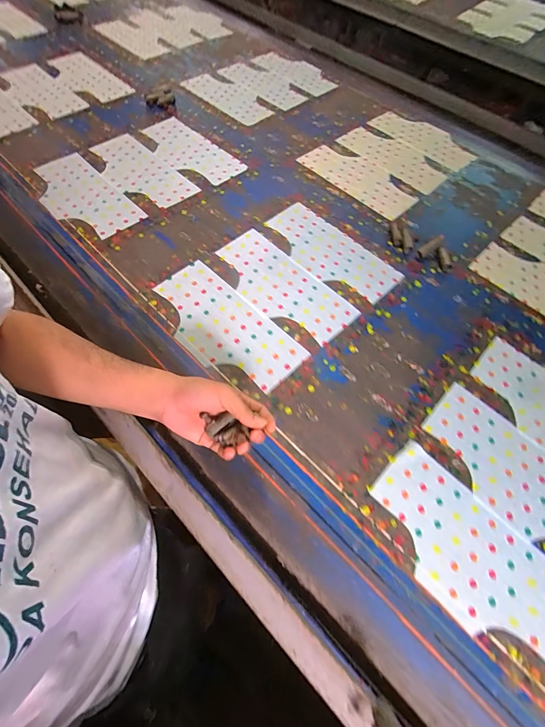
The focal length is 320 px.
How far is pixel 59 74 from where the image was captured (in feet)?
3.11

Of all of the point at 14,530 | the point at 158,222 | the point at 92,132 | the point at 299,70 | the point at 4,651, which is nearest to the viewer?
the point at 4,651

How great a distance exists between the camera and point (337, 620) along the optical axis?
407 mm

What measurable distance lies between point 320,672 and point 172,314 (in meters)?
0.57

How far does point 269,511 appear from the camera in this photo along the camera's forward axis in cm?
45.9

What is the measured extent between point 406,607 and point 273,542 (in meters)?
0.18

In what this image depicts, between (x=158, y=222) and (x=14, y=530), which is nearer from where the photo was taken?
(x=14, y=530)

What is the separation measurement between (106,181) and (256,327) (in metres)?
0.53

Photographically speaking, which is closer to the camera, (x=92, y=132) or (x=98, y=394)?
(x=98, y=394)

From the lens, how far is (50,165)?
76.5 cm

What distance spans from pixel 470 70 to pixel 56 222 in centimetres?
155.3

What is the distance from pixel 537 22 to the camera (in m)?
1.27

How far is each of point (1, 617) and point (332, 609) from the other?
35.8cm

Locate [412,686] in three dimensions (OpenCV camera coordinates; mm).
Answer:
(166, 382, 378)

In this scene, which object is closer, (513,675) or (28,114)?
(513,675)

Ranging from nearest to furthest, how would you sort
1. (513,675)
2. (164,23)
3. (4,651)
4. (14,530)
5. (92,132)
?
1. (4,651)
2. (14,530)
3. (513,675)
4. (92,132)
5. (164,23)

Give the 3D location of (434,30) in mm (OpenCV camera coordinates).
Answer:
(713, -1466, 1409)

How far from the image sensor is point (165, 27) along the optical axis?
113.4 cm

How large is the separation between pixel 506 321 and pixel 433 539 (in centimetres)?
44.2

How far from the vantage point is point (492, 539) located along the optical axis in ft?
1.47

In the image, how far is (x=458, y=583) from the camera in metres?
0.42

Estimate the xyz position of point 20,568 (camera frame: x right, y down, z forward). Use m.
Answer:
(-0.193, 0.157, 0.245)

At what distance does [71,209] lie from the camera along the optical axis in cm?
70.9
